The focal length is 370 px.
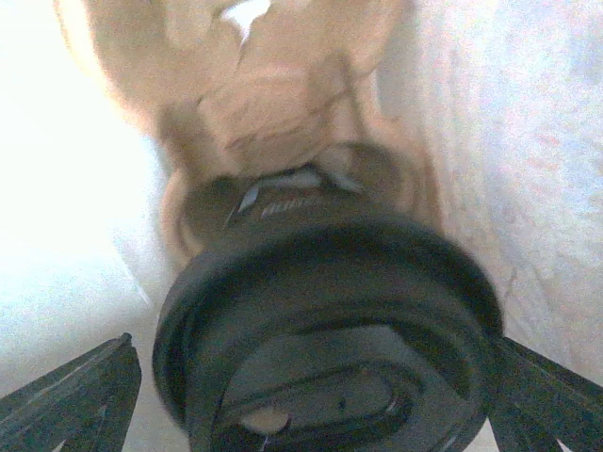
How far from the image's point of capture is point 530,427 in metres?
0.08

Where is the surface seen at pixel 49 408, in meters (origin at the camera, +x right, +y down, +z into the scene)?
(-0.043, 0.031, 0.063)

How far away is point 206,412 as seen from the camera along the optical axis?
0.272 ft

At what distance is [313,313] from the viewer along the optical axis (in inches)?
2.99

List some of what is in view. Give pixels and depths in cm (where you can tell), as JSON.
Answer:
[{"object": "bag", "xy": [528, 141]}, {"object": "takeout coffee", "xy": [325, 330], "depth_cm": 8.0}, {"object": "tan pulp tray", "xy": [274, 113]}]

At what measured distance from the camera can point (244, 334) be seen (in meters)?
0.08

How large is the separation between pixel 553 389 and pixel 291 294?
0.05 metres

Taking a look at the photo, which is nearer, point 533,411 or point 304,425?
point 533,411

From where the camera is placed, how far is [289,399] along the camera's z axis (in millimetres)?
87

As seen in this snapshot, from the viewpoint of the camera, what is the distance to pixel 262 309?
0.259ft

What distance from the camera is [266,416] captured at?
92 mm

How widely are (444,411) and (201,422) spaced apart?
0.06m

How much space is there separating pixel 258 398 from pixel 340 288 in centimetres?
3.2

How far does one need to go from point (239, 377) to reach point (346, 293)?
1.20 inches

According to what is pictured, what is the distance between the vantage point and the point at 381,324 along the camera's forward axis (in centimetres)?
8.2

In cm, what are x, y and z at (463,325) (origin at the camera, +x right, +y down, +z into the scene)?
(3.7, 2.2, 8.2)
